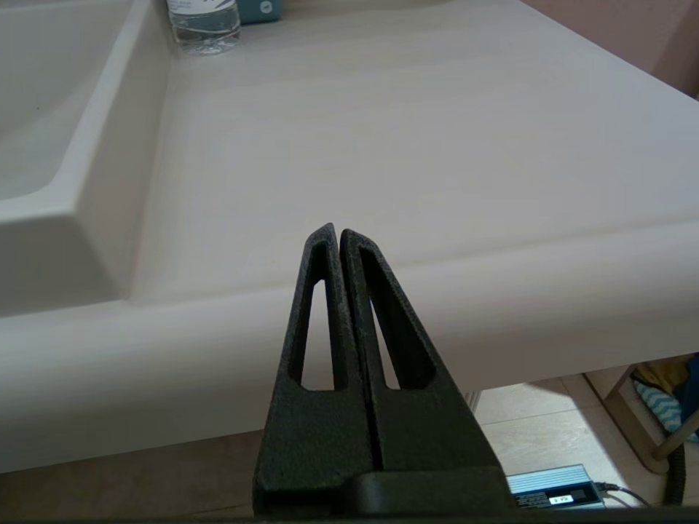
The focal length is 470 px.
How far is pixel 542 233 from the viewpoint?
245 millimetres

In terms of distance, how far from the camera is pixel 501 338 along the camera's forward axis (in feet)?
0.72

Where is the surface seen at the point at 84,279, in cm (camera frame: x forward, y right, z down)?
(19.9, -11.8, 0.8)

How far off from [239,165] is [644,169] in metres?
0.24

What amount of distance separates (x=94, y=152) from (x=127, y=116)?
6.7cm

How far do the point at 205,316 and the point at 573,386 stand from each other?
3.531 ft

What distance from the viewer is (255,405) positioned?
0.685ft

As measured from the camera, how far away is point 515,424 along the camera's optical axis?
3.378ft

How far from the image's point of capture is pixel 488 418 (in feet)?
3.40

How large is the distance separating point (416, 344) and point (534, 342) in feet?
0.50

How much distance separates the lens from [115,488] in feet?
2.83

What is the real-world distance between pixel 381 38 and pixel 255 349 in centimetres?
34.3

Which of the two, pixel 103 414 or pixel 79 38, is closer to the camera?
pixel 103 414

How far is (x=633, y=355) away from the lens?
0.25m

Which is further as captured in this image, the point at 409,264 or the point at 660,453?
the point at 660,453

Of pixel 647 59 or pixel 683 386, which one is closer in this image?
pixel 647 59

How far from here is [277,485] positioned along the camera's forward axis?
6.5cm

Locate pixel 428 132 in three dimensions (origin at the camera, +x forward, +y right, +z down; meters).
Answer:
(0.317, 0.052, -0.086)

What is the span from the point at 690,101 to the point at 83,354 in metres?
0.40

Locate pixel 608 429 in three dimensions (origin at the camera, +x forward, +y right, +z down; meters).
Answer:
(1.014, 0.536, 0.348)

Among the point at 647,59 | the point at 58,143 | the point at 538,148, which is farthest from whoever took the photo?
the point at 647,59

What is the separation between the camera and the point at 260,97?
35.8 centimetres

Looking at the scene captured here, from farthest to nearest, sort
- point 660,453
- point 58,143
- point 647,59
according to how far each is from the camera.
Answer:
point 660,453
point 647,59
point 58,143
